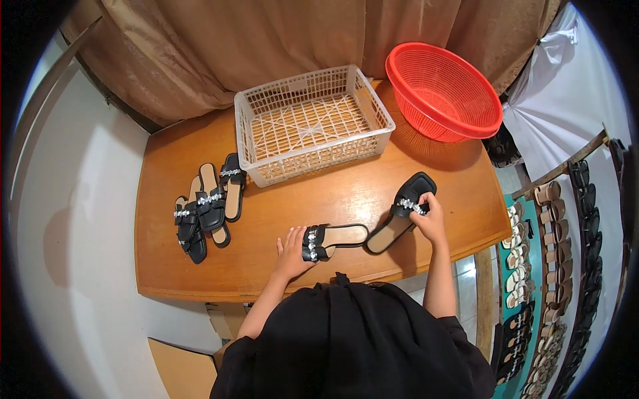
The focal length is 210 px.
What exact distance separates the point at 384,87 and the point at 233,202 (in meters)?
0.717

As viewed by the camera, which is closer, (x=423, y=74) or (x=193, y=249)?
(x=193, y=249)

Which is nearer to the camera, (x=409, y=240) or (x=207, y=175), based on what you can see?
(x=409, y=240)

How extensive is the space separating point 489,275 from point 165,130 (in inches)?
80.70

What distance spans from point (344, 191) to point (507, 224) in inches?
26.26

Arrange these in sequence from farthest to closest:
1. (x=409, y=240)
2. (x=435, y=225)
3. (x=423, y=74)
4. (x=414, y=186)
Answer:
(x=423, y=74)
(x=409, y=240)
(x=414, y=186)
(x=435, y=225)

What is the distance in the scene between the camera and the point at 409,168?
641 mm

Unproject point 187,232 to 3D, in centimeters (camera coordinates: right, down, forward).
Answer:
(-44.5, 11.3, 55.2)

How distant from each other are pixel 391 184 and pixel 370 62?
0.513 m

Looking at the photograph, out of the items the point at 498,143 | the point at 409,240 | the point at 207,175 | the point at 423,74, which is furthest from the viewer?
the point at 498,143

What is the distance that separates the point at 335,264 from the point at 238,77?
2.259 ft

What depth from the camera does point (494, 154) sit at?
51.32 inches

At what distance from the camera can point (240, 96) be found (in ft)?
1.899

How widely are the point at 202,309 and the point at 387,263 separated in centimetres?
118.1

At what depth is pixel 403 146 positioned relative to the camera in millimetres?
662

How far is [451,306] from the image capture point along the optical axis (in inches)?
12.78

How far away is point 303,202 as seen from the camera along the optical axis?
609mm

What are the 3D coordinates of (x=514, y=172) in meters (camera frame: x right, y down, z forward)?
(1.839, -0.238, 1.322)

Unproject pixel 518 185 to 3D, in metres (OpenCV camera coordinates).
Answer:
(1.980, -0.121, 1.385)

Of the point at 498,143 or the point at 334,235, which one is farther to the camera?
the point at 498,143

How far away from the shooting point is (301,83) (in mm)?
629

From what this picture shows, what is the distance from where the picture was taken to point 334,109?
710mm

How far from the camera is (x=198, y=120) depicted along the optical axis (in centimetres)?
74.1
